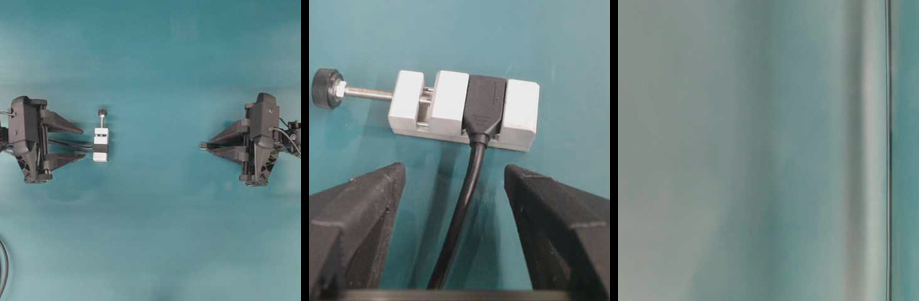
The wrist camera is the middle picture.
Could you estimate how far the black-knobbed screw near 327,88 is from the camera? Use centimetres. The black-knobbed screw near 327,88 sits about 18.0cm away.
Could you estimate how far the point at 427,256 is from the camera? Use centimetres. The point at 427,256 sits about 16.9cm away.
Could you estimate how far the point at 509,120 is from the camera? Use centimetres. The point at 509,120 sits about 16.4cm away.
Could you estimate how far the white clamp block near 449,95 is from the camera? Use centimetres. The white clamp block near 449,95 sits about 17.2cm away.
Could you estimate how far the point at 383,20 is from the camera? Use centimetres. The point at 383,20 sits about 22.1cm away.
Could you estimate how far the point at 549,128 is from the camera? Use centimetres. The point at 549,128 sits about 19.5cm away.
